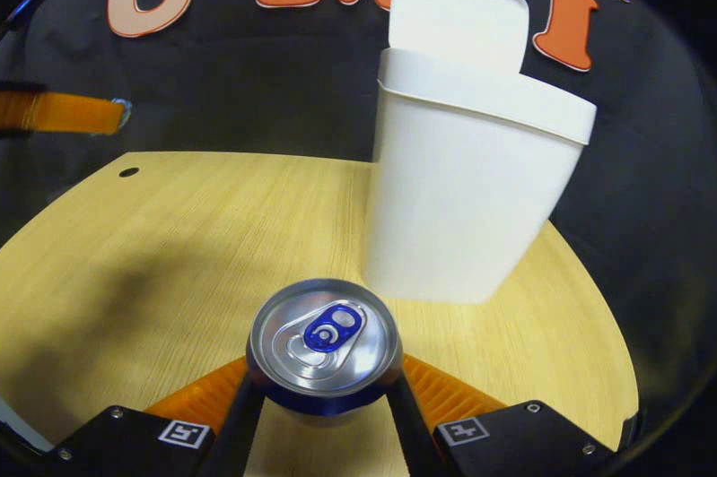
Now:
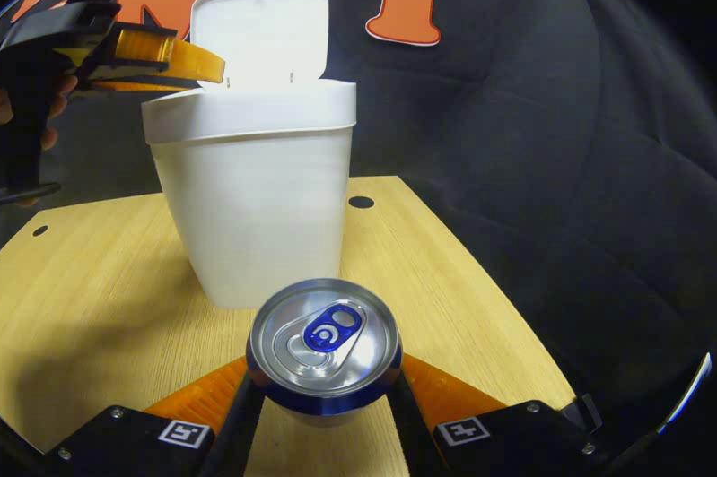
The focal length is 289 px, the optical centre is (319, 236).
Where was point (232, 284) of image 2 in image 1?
[413, 272]
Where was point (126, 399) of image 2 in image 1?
hidden
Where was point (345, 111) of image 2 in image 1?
[586, 129]
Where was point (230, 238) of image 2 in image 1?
[444, 222]
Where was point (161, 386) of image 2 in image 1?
hidden
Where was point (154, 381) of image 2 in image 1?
hidden
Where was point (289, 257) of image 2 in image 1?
[486, 253]
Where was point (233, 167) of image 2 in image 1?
[490, 149]
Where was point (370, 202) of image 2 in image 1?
hidden
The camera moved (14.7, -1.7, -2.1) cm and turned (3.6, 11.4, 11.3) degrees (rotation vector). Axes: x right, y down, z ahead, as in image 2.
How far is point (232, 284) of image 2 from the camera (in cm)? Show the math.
Match in image 1: (413, 272)
Lens distortion: too large to triangulate
Depth ≈ 31.9 cm
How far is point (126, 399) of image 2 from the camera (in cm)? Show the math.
Match in image 1: hidden, so can't triangulate
Depth ≈ 20.7 cm
